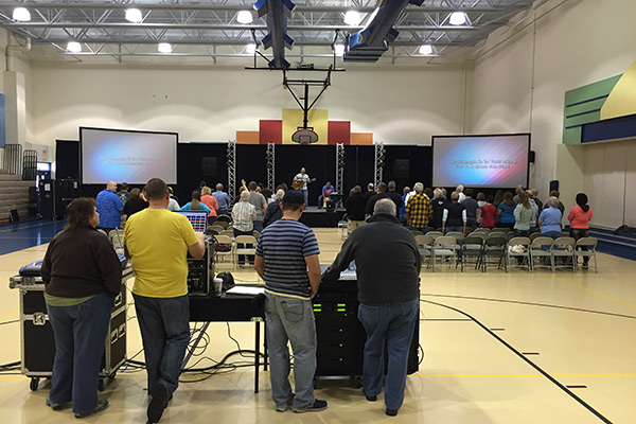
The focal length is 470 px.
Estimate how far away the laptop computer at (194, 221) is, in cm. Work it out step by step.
Edge pixels: (176, 212), (205, 212)
True size: about 24.2 cm
Size in pixels = 205 - 176 = 29 px
Distance from the camera = focal length * true size / size in pixels = 470 * 24.2 / 29 = 392.2 cm
